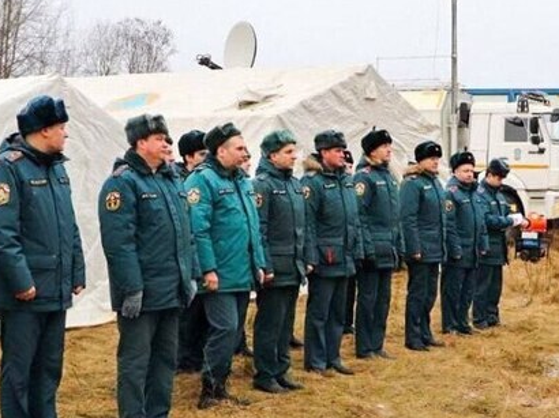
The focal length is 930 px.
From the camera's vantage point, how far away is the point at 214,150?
6.27m

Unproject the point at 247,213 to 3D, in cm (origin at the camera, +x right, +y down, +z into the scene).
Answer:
(-22, 3, 627)

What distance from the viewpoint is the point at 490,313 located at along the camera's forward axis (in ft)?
32.5

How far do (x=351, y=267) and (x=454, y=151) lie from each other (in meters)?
9.61

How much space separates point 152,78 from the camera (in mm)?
14638

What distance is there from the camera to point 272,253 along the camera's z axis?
6.73m

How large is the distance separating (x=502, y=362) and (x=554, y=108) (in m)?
11.6

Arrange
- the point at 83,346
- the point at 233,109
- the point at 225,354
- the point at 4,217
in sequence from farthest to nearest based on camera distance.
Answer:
the point at 233,109 > the point at 83,346 > the point at 225,354 > the point at 4,217

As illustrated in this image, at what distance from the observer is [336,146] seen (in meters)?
7.31

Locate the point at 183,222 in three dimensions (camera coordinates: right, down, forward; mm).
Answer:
(-570, 81, 5527)

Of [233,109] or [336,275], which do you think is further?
[233,109]

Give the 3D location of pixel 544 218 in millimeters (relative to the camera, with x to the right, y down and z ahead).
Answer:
(4701, 170, 16581)

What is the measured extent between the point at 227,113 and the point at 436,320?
13.2ft

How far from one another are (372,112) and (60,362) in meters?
8.96

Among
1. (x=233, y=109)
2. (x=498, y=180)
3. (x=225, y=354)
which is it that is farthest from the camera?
(x=233, y=109)

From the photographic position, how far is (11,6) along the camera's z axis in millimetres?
23145

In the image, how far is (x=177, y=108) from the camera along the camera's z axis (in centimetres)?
1292

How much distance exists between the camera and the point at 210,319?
20.2 ft

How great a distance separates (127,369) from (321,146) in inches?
107

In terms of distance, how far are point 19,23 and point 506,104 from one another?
12.4 meters

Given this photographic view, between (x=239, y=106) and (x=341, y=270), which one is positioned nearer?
(x=341, y=270)

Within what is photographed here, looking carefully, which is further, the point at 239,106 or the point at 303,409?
the point at 239,106

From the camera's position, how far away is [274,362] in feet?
22.3
